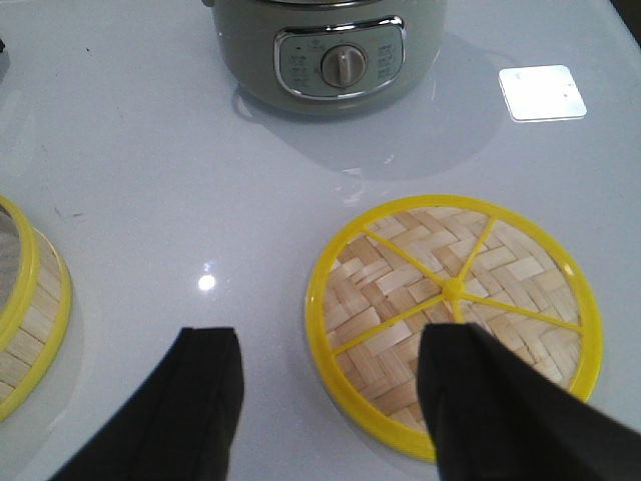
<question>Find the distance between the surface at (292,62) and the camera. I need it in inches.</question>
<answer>17.8 in.</answer>
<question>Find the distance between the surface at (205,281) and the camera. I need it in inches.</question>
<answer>17.0 in.</answer>
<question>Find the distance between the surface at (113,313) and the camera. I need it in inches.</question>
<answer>16.5 in.</answer>
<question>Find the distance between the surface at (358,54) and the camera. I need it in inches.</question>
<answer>17.4 in.</answer>
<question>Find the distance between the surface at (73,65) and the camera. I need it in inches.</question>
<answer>24.2 in.</answer>
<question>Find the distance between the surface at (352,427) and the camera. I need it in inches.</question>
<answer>14.0 in.</answer>
